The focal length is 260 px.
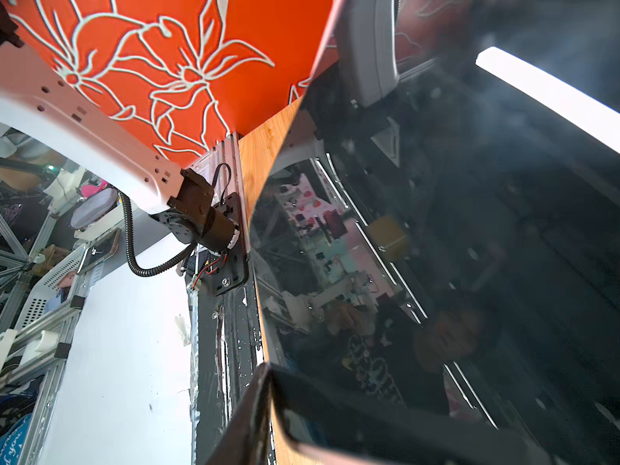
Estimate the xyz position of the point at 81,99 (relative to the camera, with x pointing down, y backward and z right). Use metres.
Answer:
(-0.135, -0.270, -0.246)

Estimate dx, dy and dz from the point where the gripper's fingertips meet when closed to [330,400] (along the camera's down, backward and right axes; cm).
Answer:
(9.8, -15.2, 2.2)

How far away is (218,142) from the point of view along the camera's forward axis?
679 millimetres

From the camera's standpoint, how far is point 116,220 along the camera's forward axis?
2.448ft

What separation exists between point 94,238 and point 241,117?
0.57 m

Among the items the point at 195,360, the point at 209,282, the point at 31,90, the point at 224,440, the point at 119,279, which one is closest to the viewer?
the point at 224,440

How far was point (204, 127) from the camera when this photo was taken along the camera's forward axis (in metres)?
0.64

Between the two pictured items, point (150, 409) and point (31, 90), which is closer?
point (31, 90)

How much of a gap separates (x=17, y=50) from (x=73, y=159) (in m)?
0.10

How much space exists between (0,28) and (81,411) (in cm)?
55.7

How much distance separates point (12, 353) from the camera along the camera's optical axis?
0.66 metres

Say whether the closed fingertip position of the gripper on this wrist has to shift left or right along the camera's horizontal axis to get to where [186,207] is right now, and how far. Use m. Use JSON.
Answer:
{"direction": "left", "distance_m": 0.176}

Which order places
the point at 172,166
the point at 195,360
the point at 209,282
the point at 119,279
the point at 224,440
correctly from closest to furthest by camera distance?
the point at 224,440 → the point at 172,166 → the point at 195,360 → the point at 209,282 → the point at 119,279

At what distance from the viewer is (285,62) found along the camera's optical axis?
1.911 ft

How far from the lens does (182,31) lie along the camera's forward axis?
1.615 feet

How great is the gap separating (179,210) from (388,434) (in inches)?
13.34

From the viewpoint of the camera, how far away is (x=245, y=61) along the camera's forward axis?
1.837 feet

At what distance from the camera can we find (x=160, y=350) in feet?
1.46

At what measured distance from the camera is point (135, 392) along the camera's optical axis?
431 mm

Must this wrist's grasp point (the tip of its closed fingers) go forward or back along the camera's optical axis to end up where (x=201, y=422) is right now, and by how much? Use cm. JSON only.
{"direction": "forward", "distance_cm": 25.7}

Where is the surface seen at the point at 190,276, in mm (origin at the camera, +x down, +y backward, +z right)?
(78, -492, -229)

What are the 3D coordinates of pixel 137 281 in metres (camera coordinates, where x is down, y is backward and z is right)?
(0.101, -0.570, -0.384)

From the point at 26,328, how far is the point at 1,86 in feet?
2.50

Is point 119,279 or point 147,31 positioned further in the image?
point 119,279

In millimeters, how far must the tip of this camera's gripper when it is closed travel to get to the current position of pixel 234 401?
311

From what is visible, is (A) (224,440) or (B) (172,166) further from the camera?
(B) (172,166)

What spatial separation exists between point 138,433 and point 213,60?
64.6cm
